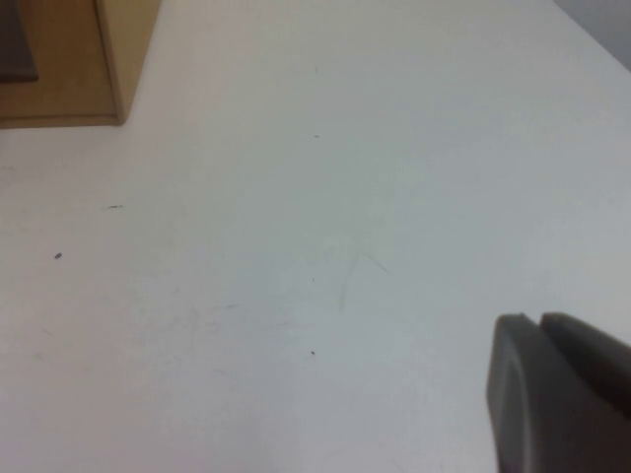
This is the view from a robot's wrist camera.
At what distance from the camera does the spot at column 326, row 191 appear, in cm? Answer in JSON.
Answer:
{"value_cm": 37.1}
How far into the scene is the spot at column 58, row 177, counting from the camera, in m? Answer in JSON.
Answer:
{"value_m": 0.383}
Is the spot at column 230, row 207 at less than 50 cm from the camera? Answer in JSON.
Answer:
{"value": true}
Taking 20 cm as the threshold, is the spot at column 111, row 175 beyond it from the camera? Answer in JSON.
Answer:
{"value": true}
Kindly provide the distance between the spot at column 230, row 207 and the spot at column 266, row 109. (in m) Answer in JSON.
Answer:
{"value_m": 0.120}
